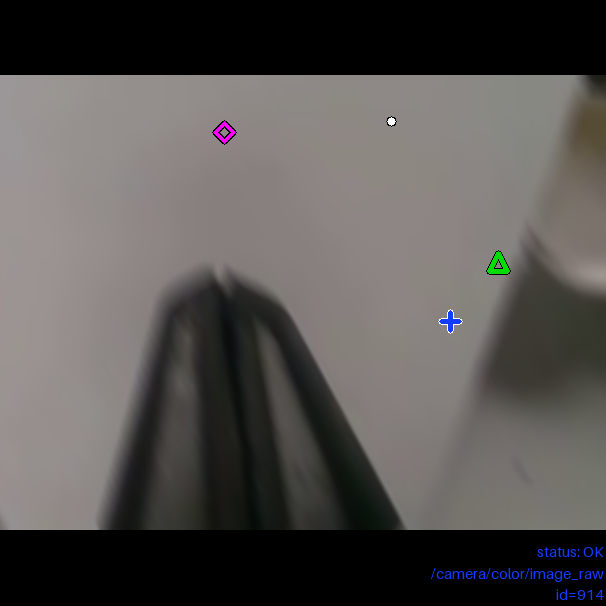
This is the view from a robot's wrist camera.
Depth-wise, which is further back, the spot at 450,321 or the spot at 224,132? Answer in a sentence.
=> The spot at 450,321 sits farther back.
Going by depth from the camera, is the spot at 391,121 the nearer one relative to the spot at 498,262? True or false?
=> true
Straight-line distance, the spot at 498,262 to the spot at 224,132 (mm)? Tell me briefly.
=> roughly 139 millimetres
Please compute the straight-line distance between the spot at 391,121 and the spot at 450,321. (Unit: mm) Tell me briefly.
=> Just about 111 millimetres.
